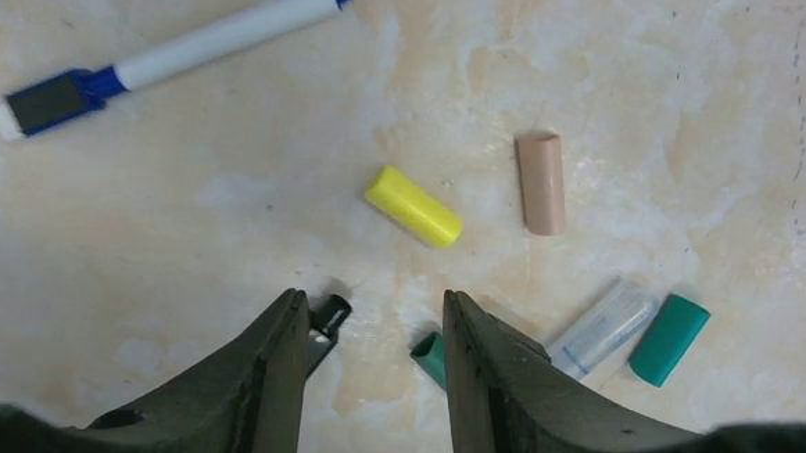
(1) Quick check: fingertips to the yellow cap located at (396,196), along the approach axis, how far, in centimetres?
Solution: 4.4 cm.
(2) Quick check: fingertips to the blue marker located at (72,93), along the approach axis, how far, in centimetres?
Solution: 5.8 cm.
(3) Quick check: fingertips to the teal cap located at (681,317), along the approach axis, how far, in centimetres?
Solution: 2.4 cm.
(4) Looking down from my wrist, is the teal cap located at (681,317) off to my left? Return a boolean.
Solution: False
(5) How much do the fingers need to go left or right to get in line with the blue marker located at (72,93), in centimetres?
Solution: 8.6 cm to the left.
